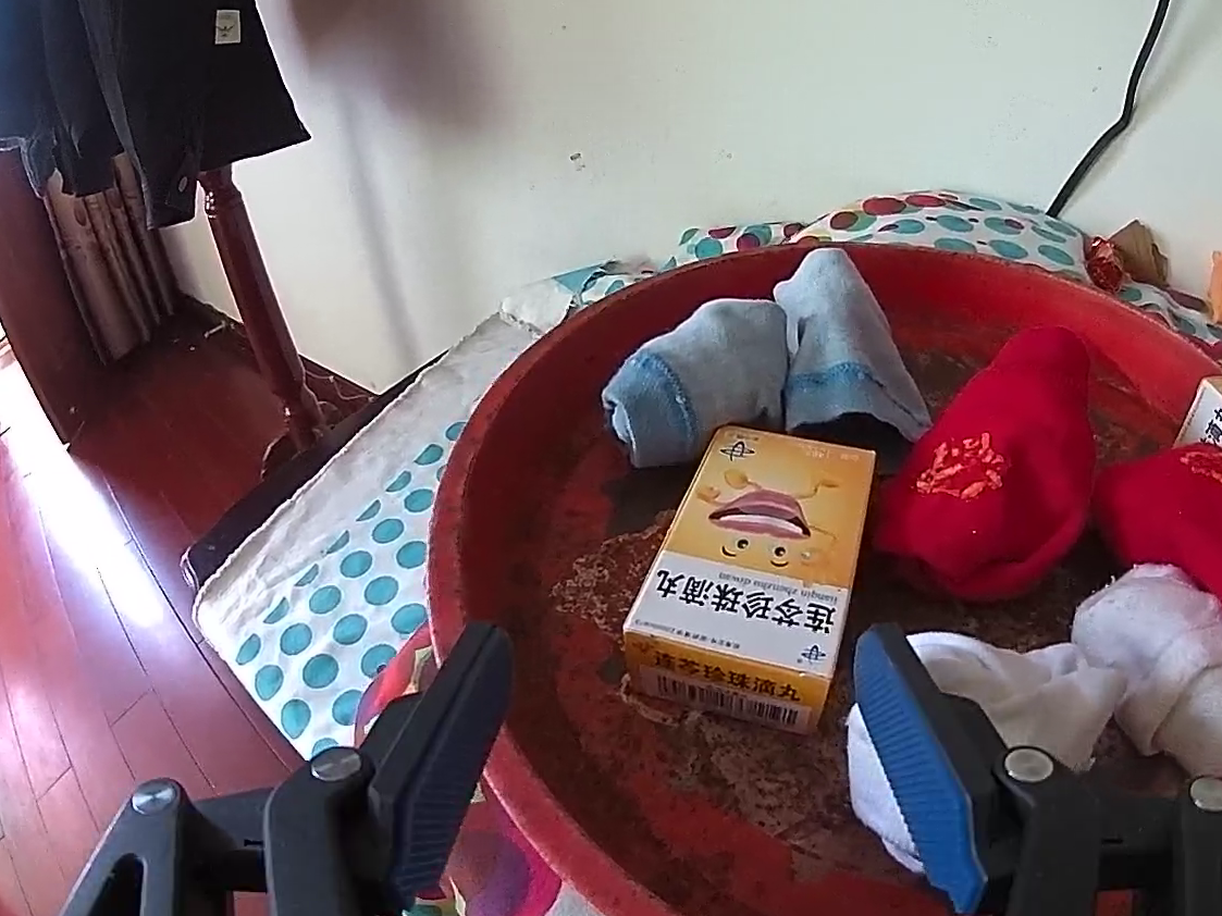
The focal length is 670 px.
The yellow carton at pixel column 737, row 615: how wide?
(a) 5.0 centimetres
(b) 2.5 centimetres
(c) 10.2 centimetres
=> (a)
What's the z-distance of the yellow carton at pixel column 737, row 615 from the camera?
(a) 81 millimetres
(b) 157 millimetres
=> (b)
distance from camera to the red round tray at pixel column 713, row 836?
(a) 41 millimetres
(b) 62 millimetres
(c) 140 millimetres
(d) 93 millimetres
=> (c)
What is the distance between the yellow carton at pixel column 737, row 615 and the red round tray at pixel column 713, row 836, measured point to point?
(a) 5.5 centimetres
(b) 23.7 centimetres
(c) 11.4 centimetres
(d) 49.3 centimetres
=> (a)
